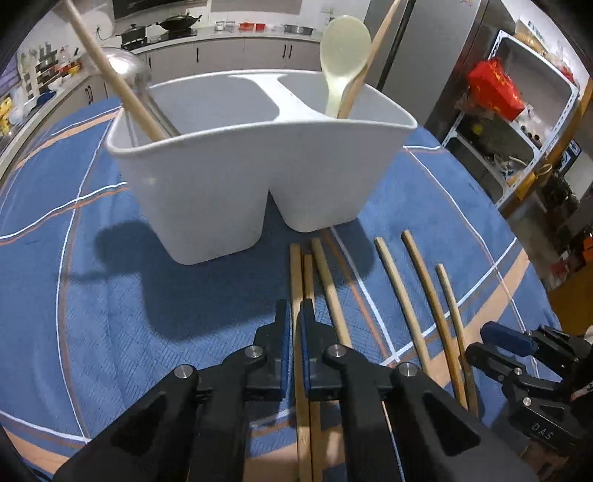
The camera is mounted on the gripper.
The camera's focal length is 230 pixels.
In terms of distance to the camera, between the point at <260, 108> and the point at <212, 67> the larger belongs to the point at <212, 67>.
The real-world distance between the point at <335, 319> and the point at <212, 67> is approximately 206.7 centimeters.
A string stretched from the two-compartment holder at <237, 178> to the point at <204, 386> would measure 8.0 centimeters.
